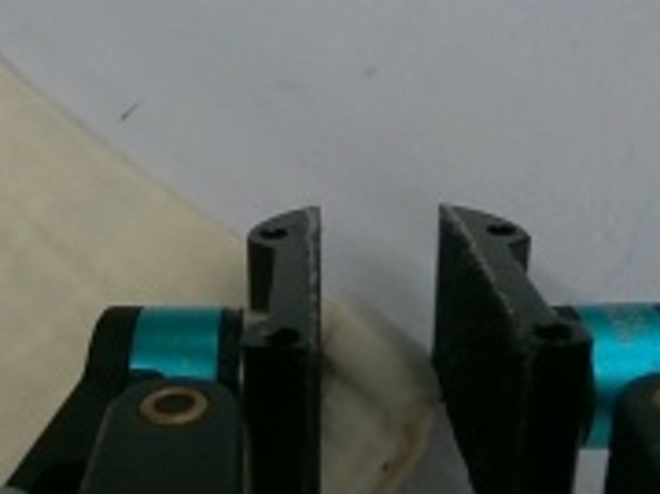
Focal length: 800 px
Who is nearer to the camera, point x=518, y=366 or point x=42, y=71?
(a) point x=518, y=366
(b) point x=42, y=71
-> a
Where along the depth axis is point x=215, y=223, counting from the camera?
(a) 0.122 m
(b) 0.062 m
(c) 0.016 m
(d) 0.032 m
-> a
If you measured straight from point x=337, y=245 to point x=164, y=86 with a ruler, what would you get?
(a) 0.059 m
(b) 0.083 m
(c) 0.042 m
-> c
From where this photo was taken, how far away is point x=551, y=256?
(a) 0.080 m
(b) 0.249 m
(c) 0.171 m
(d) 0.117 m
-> d
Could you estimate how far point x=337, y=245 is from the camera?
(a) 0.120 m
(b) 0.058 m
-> a
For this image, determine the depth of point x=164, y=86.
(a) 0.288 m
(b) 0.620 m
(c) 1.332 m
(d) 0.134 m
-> d
